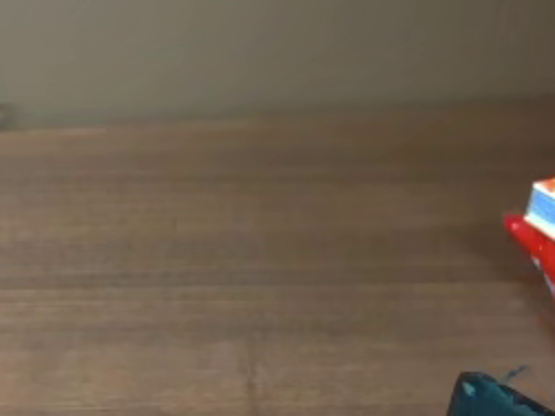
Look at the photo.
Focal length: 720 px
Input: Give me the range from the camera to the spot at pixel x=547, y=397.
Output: It's roughly 375 millimetres from the lens.
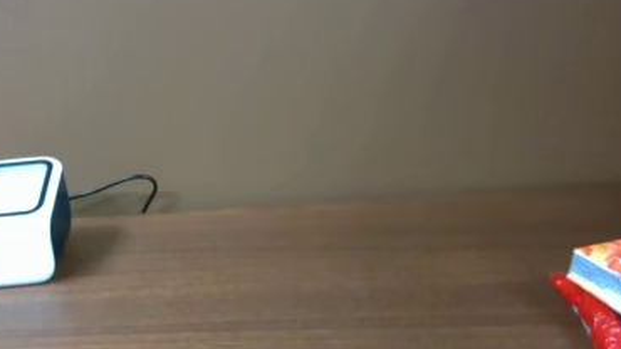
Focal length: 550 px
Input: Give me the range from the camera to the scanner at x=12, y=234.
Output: It's roughly 453 millimetres from the lens.
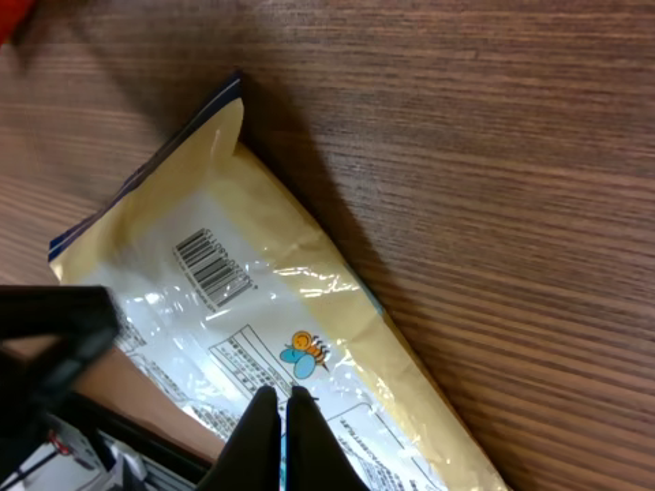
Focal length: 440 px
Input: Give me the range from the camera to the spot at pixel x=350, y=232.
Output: It's roughly 149 millimetres from the lens.
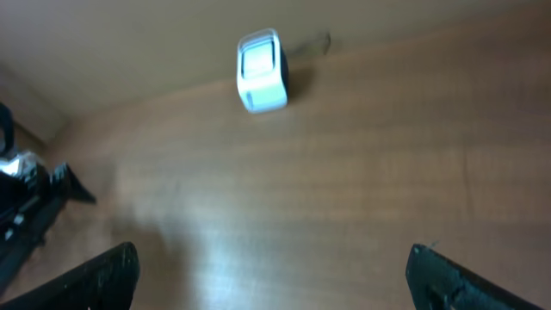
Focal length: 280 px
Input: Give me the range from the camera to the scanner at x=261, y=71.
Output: It's roughly 517 millimetres from the lens.
